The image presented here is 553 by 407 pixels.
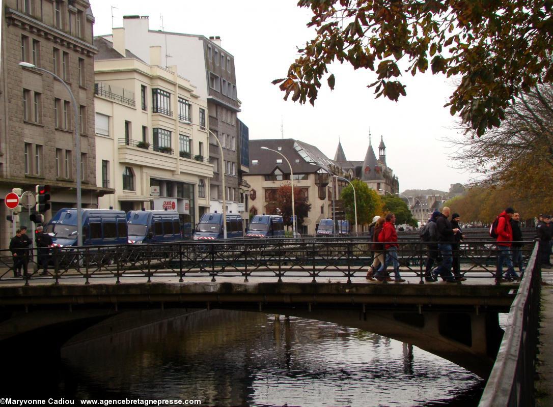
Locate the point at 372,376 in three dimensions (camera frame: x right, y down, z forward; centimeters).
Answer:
(271, 489, 2005)

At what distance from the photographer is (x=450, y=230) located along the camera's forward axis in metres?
15.9

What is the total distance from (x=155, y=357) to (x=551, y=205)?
71.1ft

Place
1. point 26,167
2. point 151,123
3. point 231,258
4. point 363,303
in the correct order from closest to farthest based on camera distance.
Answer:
1. point 363,303
2. point 231,258
3. point 26,167
4. point 151,123

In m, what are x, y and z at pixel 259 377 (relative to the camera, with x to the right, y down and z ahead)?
(-0.50, 5.07, 20.72)

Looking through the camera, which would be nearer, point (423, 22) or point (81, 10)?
point (423, 22)

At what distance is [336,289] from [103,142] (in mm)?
34574

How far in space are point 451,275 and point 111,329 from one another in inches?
598

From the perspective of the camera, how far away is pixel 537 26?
32.6 feet

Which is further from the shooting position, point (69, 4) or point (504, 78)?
point (69, 4)

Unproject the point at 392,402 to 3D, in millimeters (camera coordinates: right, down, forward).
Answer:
(2799, 4805, 17172)

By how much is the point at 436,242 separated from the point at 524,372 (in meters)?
11.7

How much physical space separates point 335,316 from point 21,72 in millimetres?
28355

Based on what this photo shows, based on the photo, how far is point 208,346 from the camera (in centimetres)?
2548

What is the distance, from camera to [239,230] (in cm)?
5025

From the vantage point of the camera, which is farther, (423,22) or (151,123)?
(151,123)

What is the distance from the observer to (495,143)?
2958cm

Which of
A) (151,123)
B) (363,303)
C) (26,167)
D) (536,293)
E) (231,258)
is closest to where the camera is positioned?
(536,293)

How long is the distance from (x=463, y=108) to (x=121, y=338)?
18.0 metres

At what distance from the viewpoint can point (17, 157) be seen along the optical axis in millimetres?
37531

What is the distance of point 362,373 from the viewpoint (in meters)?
20.5

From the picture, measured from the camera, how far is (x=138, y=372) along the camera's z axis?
2117cm

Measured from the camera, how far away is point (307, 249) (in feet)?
59.8
